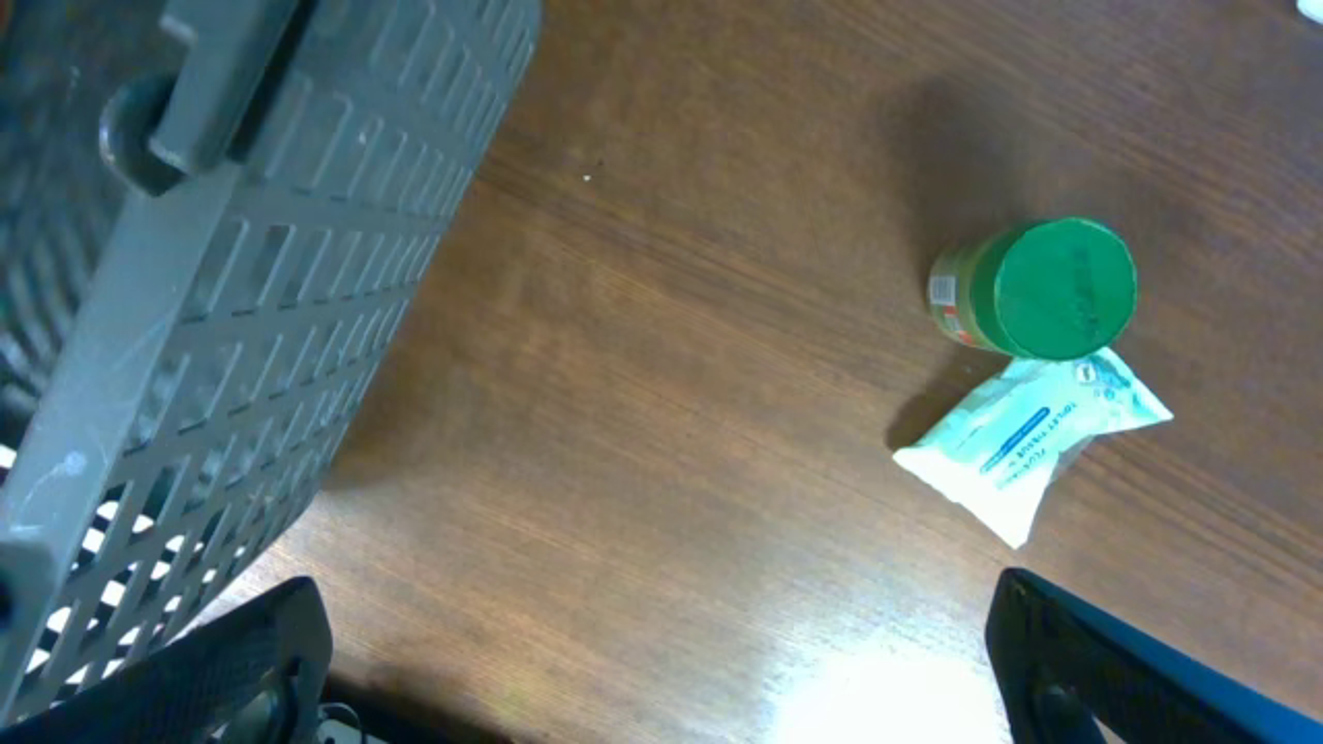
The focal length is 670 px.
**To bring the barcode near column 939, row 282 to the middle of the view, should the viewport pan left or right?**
right

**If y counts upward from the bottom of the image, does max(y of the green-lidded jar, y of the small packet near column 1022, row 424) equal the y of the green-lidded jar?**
yes

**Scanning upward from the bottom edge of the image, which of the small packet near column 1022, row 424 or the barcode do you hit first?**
the small packet

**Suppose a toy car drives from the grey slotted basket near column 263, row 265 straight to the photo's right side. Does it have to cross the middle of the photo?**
yes

